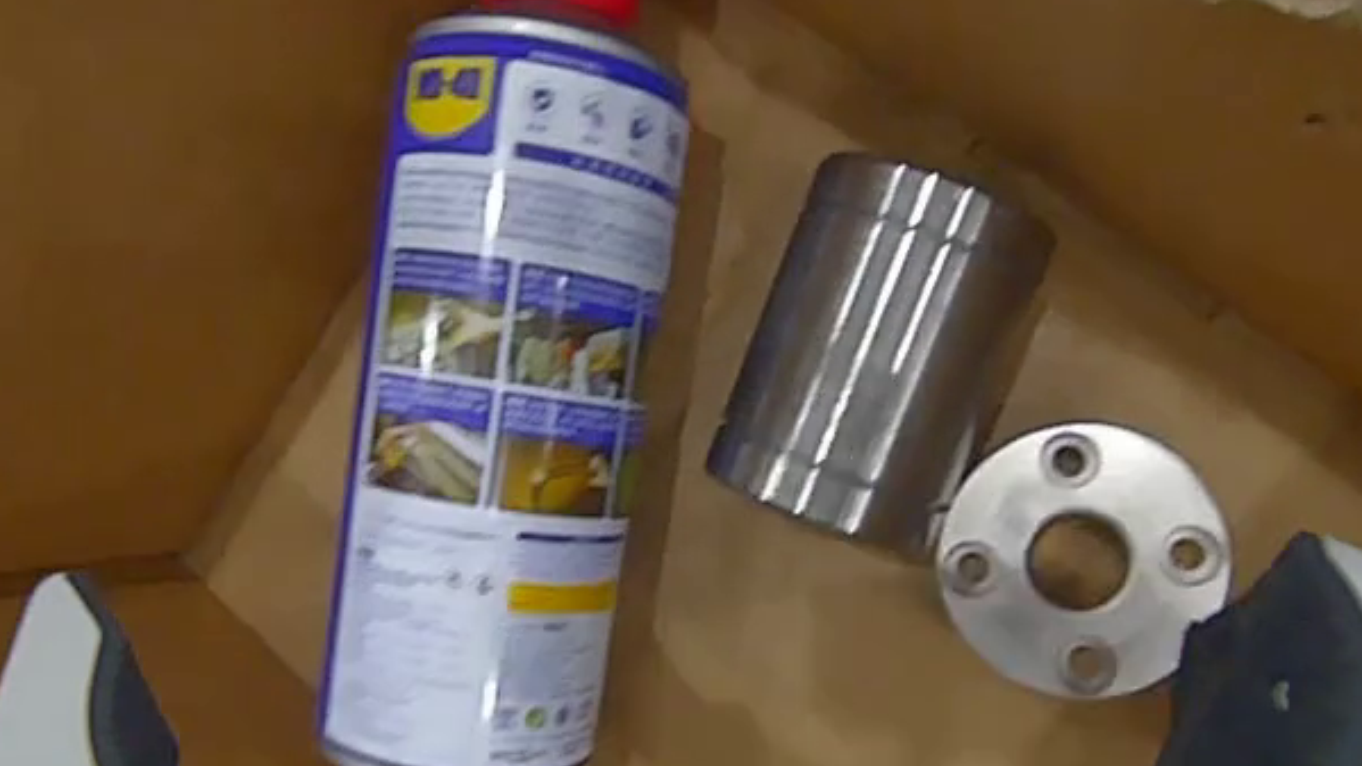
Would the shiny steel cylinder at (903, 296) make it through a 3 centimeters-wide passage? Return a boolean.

False

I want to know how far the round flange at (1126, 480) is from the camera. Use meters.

About 0.218 meters from the camera.

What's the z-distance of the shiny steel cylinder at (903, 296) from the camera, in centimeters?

I'd say 20.7 centimeters.

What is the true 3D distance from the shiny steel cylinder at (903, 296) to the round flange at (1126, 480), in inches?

That's roughly 2.4 inches.

